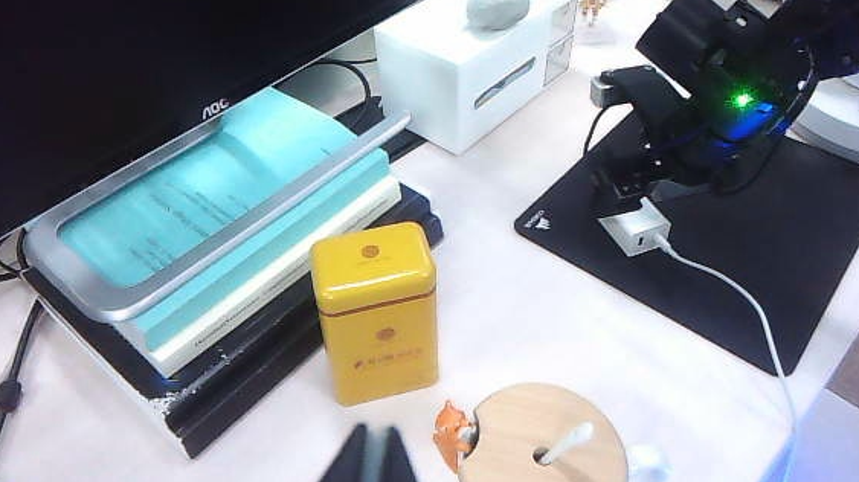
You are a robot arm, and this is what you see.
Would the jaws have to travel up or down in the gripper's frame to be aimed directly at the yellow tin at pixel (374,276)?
It's down in the gripper's frame.
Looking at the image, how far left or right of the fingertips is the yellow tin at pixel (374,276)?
Something like 4.1 cm left.
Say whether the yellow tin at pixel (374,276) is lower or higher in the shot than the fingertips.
The yellow tin at pixel (374,276) is higher in the shot.
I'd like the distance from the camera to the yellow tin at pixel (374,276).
The depth is 47.2 cm.
